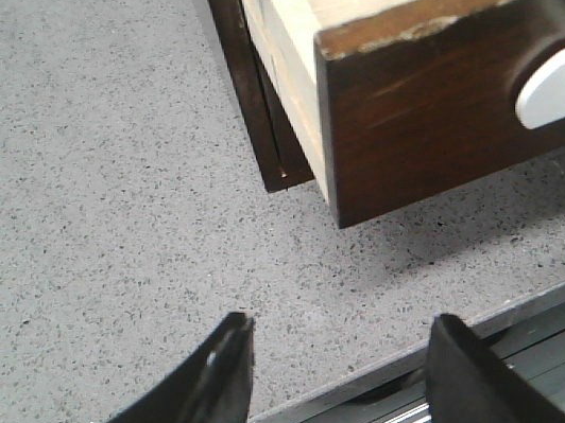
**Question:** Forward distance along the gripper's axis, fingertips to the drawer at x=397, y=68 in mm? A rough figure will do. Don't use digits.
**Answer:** Twenty-five millimetres

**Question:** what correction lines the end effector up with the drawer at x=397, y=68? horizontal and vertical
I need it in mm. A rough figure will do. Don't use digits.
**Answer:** Right fourteen millimetres / up fifty-eight millimetres

